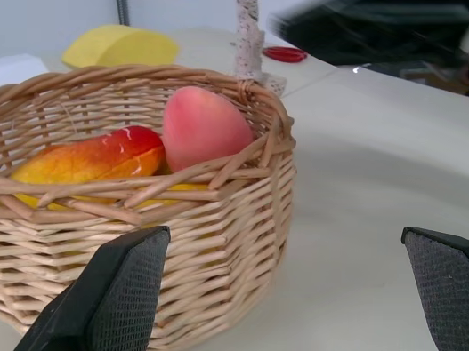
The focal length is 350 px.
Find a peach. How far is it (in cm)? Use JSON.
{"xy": [206, 128], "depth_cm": 21.3}
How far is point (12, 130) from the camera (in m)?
0.230
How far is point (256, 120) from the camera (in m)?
0.235
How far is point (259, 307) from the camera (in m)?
0.217
